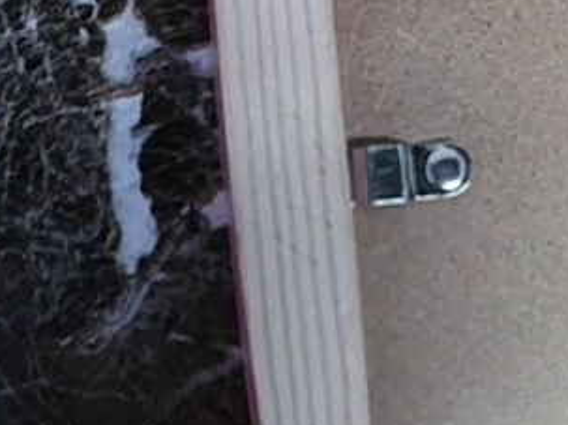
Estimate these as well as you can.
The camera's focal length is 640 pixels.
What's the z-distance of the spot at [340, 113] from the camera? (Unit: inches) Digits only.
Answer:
3.3
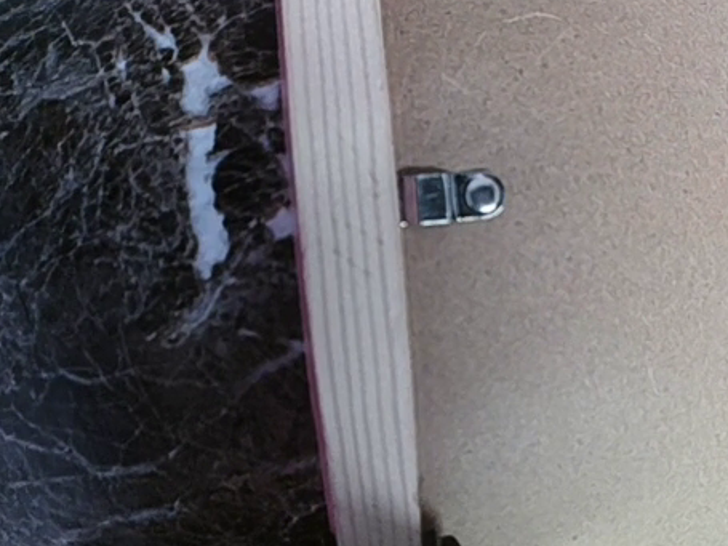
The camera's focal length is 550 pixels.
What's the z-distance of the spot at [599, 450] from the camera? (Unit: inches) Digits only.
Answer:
4.0
